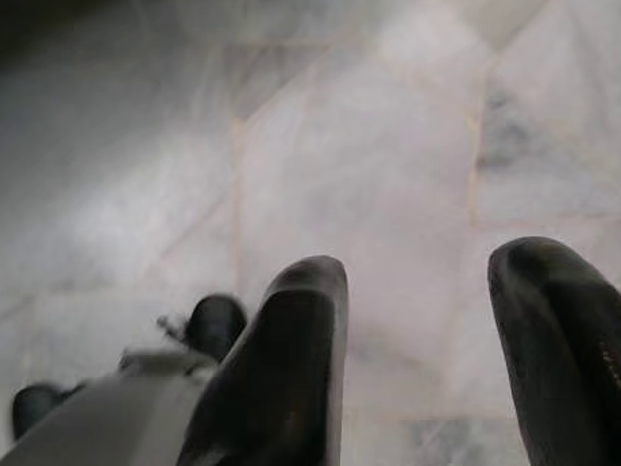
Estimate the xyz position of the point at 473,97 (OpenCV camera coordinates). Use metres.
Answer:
(0.195, -0.162, 0.658)

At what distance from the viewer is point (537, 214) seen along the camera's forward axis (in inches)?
25.47

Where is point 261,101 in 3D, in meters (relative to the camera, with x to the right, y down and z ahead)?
(-0.057, -0.154, 0.658)

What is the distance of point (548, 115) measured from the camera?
25.79 inches

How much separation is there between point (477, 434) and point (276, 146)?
41.6 cm

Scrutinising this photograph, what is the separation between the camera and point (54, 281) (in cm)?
65.6

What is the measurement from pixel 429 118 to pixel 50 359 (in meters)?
0.532

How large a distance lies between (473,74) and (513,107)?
0.204 ft

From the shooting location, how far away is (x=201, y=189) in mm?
654

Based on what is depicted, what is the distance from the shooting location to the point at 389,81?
65.9cm

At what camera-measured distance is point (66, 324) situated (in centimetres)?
65.2

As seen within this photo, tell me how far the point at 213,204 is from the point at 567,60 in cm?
45.9

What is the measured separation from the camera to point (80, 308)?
0.653m

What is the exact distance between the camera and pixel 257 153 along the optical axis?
0.655 m

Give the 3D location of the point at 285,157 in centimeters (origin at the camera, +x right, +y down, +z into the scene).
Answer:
(-2.9, -8.9, 65.4)

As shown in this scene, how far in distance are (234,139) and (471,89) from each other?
29.0 cm

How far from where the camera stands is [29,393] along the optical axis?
60.2 cm

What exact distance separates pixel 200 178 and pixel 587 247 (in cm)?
47.1
